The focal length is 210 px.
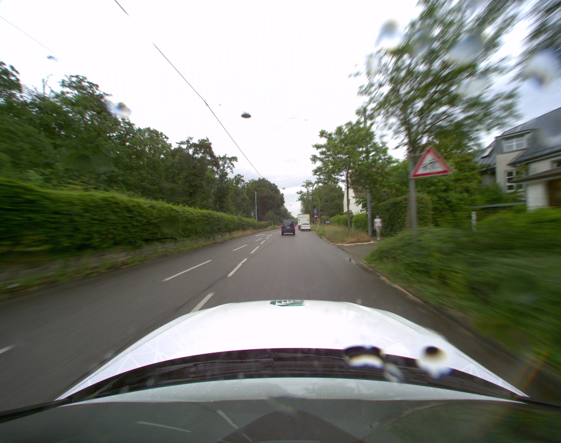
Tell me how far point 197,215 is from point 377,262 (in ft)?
39.8

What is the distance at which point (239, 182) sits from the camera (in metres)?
67.5

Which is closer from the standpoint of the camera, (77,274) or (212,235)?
(77,274)

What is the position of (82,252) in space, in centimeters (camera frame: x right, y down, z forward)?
(-679, 109, 705)

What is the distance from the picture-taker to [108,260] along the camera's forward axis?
7.54 metres

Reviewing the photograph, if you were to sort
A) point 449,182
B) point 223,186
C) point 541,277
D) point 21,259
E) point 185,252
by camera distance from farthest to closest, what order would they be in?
1. point 223,186
2. point 449,182
3. point 185,252
4. point 21,259
5. point 541,277

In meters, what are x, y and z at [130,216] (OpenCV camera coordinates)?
(-6.35, -0.14, 8.67)

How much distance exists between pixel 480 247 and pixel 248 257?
24.4 ft

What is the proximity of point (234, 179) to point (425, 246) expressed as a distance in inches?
2710

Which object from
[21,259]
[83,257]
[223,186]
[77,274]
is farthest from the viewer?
[223,186]

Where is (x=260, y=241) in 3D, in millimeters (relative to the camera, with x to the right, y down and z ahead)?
(-1968, 1671, 16956)

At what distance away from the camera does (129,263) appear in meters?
8.42

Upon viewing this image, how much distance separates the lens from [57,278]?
5.99 metres

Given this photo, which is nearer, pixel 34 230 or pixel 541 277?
pixel 541 277

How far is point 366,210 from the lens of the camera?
804 inches

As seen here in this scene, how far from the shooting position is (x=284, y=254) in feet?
32.0

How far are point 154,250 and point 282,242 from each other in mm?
8154

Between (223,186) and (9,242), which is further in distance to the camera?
(223,186)

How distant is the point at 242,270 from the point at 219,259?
7.28ft

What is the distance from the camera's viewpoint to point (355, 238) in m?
13.6

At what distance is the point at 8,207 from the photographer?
16.8 ft

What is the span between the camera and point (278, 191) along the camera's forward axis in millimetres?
78749

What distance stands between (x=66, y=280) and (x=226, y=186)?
3473 cm
